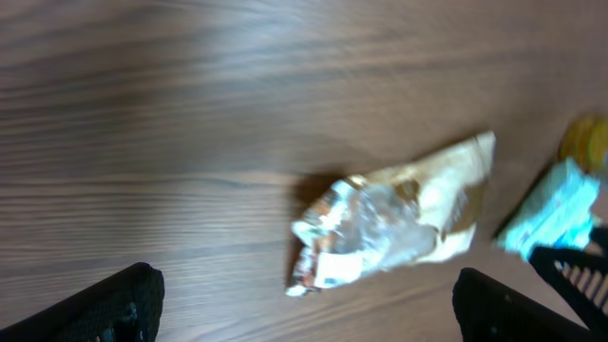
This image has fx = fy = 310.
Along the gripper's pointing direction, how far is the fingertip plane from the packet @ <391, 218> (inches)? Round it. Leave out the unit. 6
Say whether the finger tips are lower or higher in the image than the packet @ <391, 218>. lower
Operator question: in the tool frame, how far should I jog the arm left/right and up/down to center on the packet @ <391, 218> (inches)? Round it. 3 right / 4 down
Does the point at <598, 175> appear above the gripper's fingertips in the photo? yes
